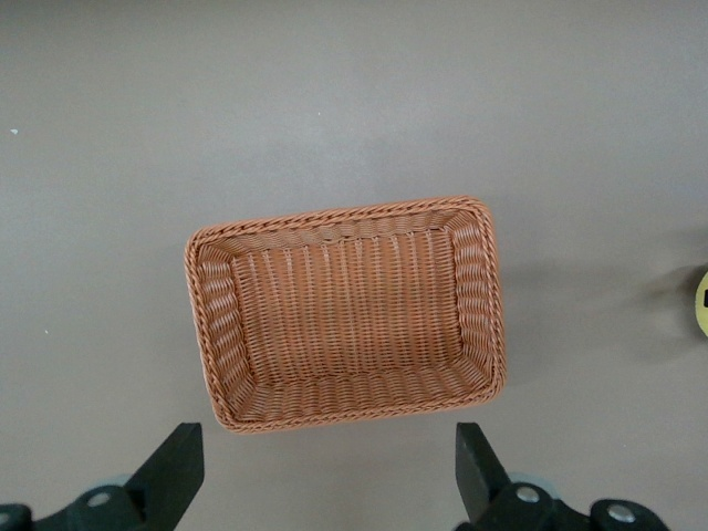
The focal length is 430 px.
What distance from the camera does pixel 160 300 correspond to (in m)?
0.534

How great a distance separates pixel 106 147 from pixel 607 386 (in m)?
0.703

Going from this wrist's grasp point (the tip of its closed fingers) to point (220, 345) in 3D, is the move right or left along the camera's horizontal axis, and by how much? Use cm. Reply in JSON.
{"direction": "left", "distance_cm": 14.9}

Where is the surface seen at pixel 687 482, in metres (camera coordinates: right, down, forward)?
(0.450, 0.290, 0.582)

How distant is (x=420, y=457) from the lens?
56.6cm

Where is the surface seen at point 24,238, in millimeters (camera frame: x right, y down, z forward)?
(-407, -39, 520)

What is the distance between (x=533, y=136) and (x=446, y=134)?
108 mm

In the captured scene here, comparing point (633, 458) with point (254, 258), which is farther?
point (633, 458)

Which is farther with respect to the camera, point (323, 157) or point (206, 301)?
point (323, 157)

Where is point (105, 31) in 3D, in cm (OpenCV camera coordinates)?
(-29.2, -27.7, 49.3)

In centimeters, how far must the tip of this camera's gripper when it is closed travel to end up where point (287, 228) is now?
33.2

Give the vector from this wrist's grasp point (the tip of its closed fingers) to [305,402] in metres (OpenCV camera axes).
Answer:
(-0.052, 0.096, 0.350)

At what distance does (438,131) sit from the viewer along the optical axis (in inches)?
20.39

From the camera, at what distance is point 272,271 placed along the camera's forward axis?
1.733 feet

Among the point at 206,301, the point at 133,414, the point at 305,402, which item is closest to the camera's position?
the point at 206,301

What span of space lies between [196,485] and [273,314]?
393 millimetres

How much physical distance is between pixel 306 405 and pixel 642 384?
44.2 centimetres

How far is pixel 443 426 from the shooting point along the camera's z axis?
1.846ft

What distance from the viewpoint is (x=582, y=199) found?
53.3 centimetres

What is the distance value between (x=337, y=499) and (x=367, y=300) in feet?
0.898

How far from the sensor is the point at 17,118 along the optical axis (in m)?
0.503

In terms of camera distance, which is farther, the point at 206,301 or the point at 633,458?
the point at 633,458

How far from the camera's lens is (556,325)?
55.2 centimetres

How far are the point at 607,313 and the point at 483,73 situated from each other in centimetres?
34.2

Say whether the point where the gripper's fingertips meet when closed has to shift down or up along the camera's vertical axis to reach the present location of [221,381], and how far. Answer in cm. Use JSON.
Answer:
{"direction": "down", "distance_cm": 6.6}

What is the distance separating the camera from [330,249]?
527mm

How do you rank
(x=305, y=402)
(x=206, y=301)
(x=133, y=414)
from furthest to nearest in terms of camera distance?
(x=133, y=414) → (x=305, y=402) → (x=206, y=301)
